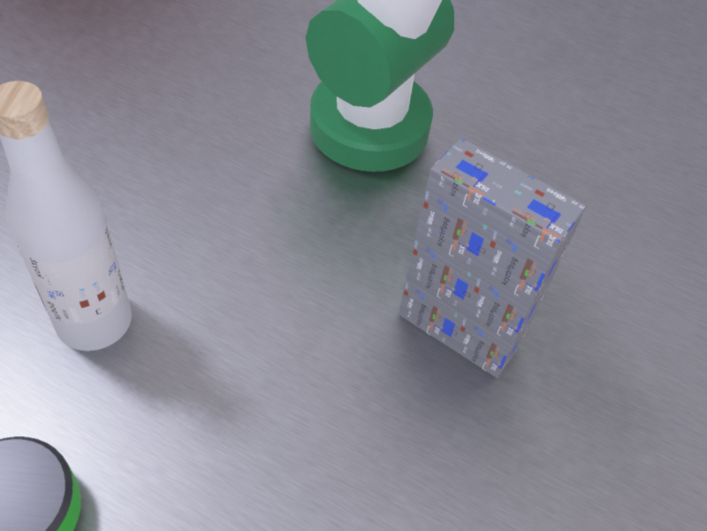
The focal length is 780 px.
**Give me the range from the camera to the bottle located at 60,227. (in cm)**
approximately 49.5 cm

**Give me the range from the camera to point 9,157. (in cm)**
approximately 46.2 cm

**Give me the range from the camera to point 385,508. (in cm)**
approximately 55.2 cm

